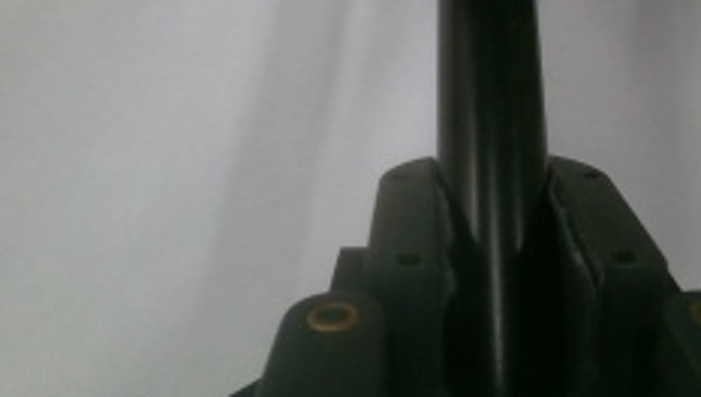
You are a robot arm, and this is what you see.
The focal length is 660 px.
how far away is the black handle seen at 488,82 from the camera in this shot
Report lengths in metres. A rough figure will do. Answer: From where the picture was taken, the black handle seen at 488,82 is about 0.09 m away.
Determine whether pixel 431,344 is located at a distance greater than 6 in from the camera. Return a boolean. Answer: false
